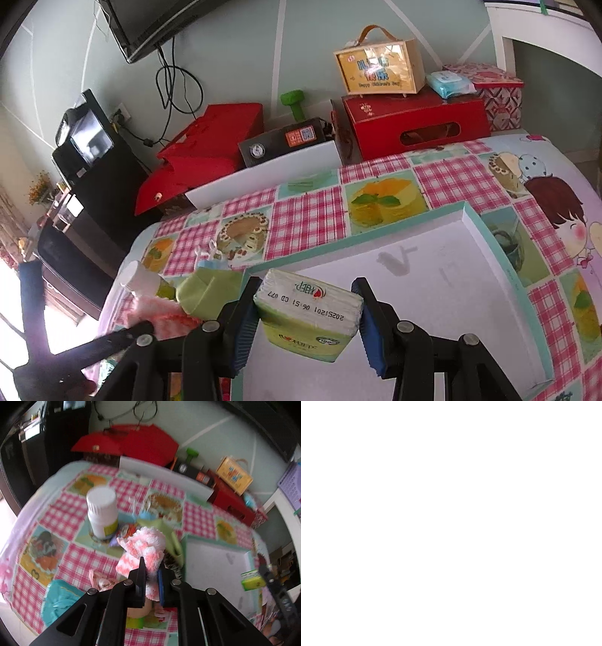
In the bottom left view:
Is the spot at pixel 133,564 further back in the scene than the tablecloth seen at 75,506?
Nope.
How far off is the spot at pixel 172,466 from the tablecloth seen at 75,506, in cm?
Somewhere around 35.7 cm.
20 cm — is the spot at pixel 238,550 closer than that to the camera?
Nope.
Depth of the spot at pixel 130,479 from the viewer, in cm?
35.6 cm or so.
